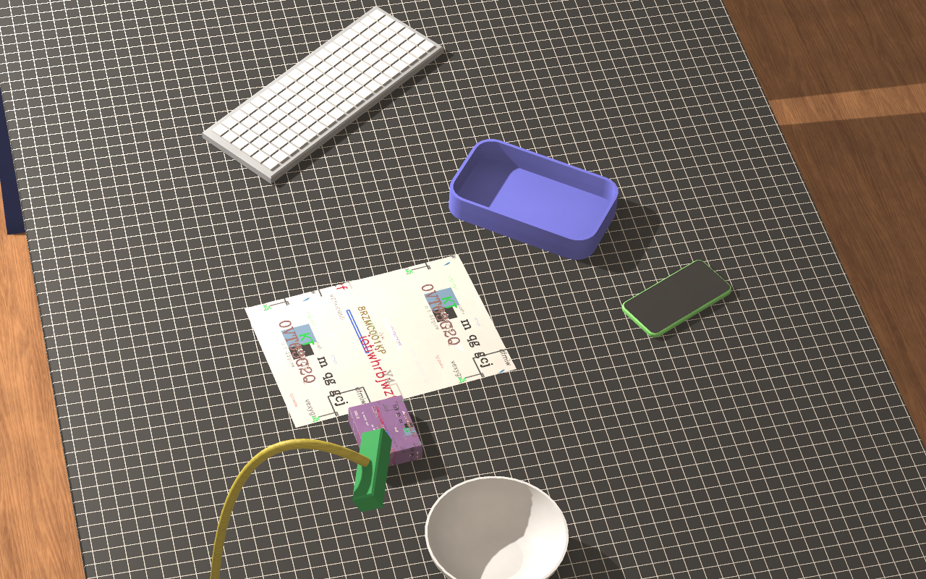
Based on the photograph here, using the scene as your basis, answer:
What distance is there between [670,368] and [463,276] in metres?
0.30

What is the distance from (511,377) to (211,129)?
58.5 cm

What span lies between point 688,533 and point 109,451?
28.27 inches

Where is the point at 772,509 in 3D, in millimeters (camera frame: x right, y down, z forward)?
(380, 271, 3158)

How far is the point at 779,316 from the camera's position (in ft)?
11.06

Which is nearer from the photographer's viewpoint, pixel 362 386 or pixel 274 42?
pixel 362 386

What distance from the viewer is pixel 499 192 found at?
349.5 centimetres

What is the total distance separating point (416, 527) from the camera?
3117mm

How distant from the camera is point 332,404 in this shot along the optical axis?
323.8 centimetres

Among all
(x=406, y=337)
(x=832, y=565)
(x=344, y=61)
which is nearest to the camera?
(x=832, y=565)

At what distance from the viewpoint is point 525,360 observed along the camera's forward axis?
330.2 cm

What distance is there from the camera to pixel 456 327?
131.24 inches

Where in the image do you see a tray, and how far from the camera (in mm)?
(533, 199), 3490 mm

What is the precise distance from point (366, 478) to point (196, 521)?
1.634 feet

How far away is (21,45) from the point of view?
365.4 cm

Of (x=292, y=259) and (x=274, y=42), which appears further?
(x=274, y=42)

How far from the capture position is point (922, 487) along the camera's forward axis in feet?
10.47

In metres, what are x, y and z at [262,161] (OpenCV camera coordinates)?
(-0.272, -0.175, 3.498)
